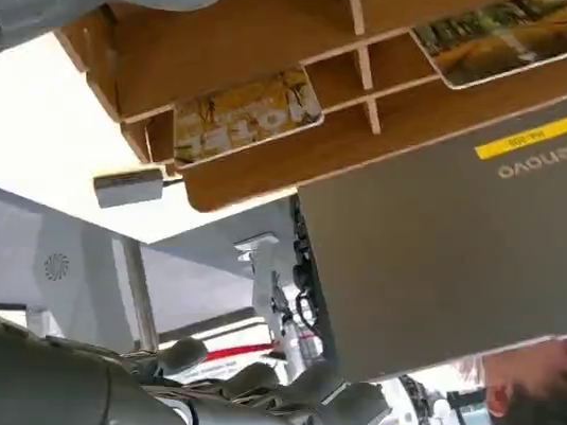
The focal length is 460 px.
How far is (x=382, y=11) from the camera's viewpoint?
0.609 ft

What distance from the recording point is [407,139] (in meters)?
0.221

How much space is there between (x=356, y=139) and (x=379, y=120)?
0.015 m

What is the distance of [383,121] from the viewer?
22.6cm

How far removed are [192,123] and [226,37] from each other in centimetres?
4.6

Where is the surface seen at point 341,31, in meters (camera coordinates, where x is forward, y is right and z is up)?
(0.188, 0.023, 0.074)

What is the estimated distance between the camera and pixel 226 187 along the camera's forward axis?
226 millimetres

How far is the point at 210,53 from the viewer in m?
0.194

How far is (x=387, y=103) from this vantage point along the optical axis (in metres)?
0.229

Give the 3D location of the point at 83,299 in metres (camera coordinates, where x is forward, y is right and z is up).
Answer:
(1.342, -0.603, -0.262)

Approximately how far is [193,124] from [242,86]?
0.028 m

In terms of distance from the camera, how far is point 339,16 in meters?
0.191

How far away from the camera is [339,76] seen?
21.0 cm

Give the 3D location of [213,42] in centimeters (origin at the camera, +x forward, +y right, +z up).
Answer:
(19.6, -3.0, 7.3)

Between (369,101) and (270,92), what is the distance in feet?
0.166

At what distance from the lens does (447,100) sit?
22.5 centimetres
